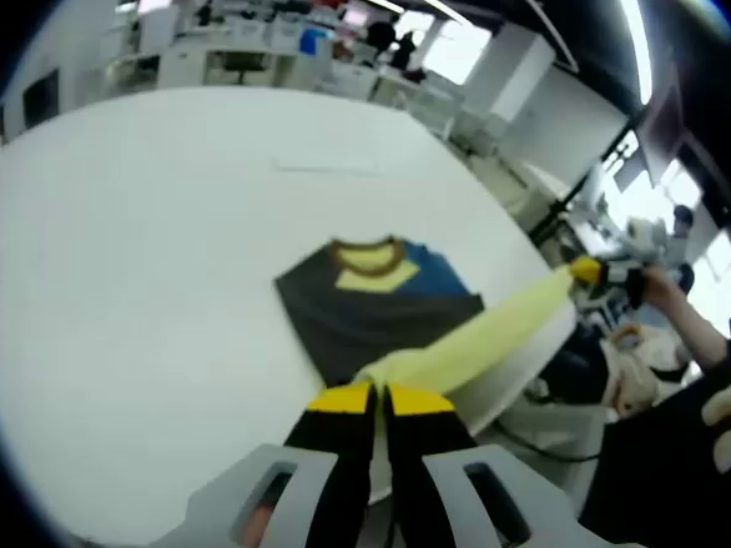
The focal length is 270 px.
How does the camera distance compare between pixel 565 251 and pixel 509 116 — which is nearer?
pixel 565 251

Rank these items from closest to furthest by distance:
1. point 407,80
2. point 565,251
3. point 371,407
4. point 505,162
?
1. point 371,407
2. point 565,251
3. point 407,80
4. point 505,162

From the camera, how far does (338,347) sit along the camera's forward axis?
31.2 centimetres

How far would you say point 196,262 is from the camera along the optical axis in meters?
0.310

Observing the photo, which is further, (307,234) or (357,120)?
(357,120)

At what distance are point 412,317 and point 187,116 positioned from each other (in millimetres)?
761

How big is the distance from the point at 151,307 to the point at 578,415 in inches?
23.04

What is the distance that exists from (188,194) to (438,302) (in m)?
0.467

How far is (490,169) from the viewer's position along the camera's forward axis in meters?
3.884

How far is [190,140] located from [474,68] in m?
4.895

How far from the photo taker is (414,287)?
43.0 cm

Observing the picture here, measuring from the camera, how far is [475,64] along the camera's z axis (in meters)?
3.242

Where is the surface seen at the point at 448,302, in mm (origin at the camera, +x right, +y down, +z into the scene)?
(139, 48, 429)

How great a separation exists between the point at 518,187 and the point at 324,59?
3856 mm

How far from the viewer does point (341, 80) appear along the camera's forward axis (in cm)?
191.4

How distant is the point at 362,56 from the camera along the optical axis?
6.581 feet

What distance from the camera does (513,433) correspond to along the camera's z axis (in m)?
0.303

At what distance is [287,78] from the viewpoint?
6.049 ft

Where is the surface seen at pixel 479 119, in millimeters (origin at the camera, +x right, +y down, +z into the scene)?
(1531, -2108, 2920)

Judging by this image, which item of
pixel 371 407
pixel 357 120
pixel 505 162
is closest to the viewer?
pixel 371 407

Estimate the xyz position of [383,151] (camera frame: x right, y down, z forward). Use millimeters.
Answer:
(51, -362, 727)

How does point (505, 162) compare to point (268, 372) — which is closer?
point (268, 372)

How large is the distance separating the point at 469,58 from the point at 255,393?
5.850m
